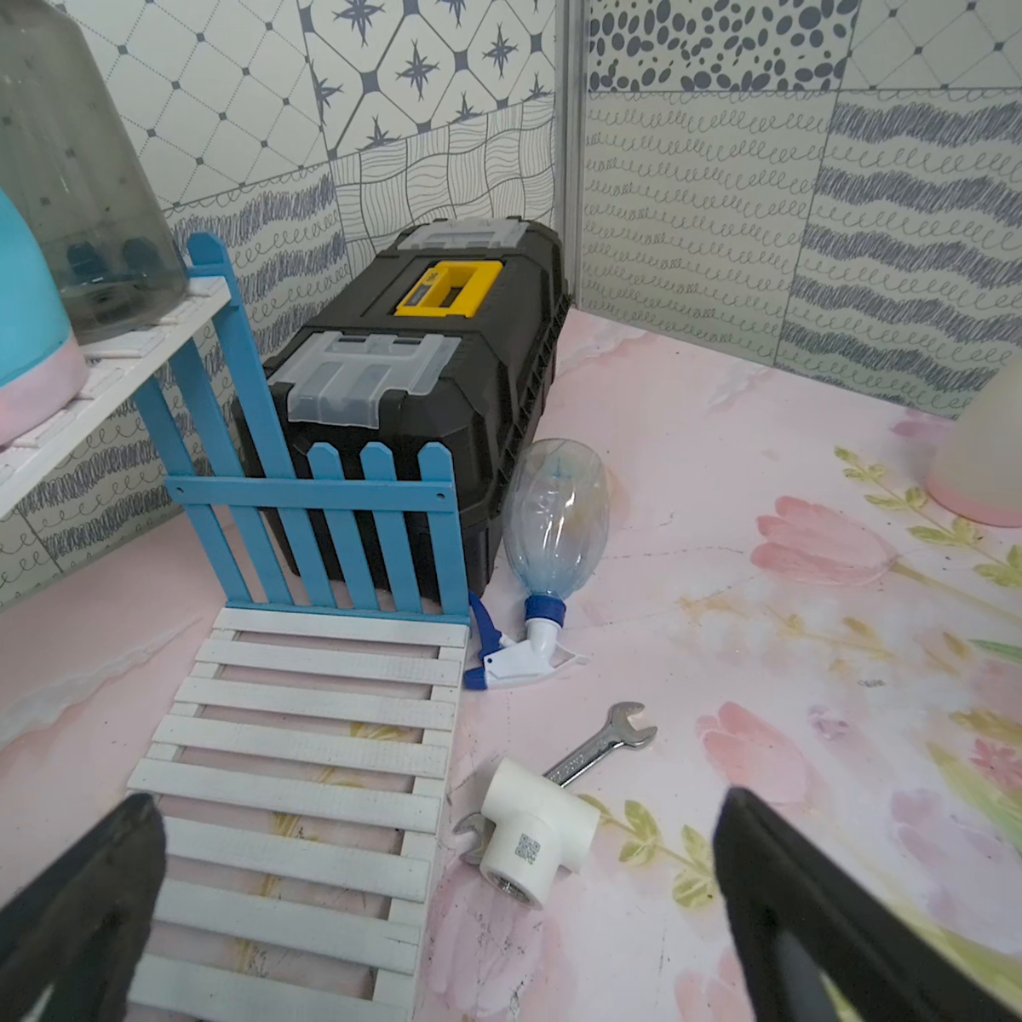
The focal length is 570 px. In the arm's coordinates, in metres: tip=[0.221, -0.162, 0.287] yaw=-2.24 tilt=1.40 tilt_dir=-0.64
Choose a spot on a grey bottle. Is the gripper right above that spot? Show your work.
Grey bottle: at (48, 152)
Spot straight below the gripper: below the image
Error right in the image ≈ -0.138 m
Error up in the image ≈ 0.206 m
Image right, in the arm's axes = (cos(yaw), sin(yaw)) = (cos(-2.24), sin(-2.24)) = (-0.620, -0.784)
Image up, in the arm's axes = (-sin(yaw), cos(yaw)) = (0.784, -0.620)
Move = error right × image right + error up × image up = -0.138 × (-0.620, -0.784) + 0.206 × (0.784, -0.620) = (0.247, -0.020) m
Target = tip + move = (0.221, -0.162) + (0.247, -0.020) = (0.468, -0.182) m
Distance to move = √(0.247² + (-0.020)²) = 0.248 m
Lined up (within 0.02 m)? 0.248 ≥ 0.02, so no
